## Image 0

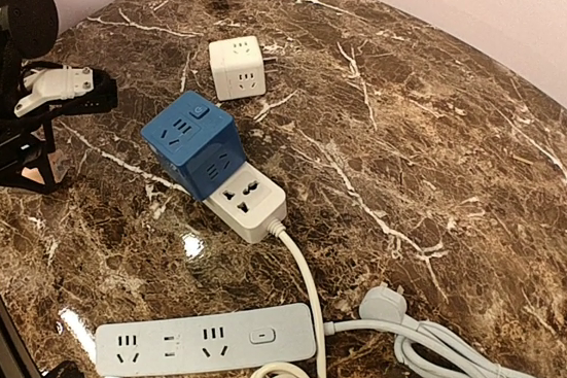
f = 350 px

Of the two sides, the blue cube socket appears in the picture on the left.
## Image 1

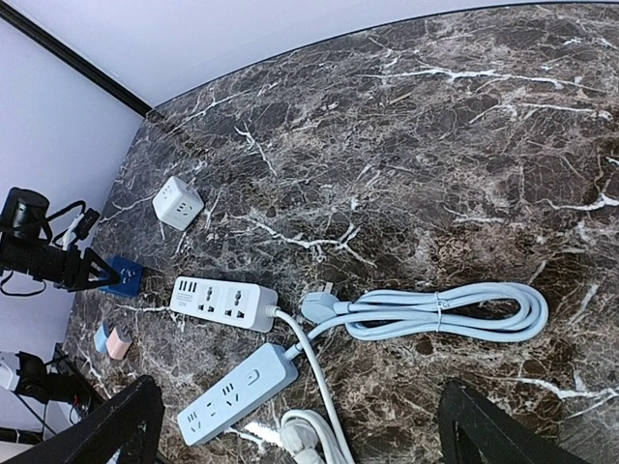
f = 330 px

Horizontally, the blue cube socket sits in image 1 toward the left.
